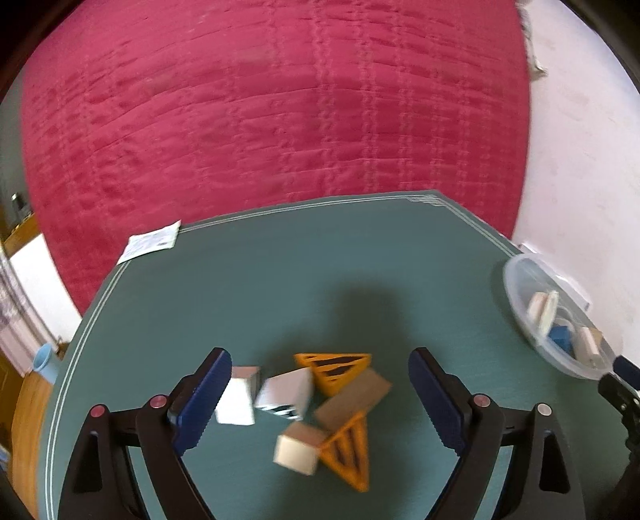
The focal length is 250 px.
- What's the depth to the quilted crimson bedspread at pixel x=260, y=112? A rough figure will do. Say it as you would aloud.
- forty-three centimetres
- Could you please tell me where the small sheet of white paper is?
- It is on the far left edge of the green table.
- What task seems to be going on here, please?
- Picking up or sorting toy blocks
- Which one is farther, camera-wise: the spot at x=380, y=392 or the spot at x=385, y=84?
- the spot at x=385, y=84
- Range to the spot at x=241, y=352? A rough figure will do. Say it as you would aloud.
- twenty-three centimetres
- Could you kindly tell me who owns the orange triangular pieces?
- I'm sorry, but the photo can't show who owns them.
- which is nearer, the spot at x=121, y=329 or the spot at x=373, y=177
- the spot at x=121, y=329
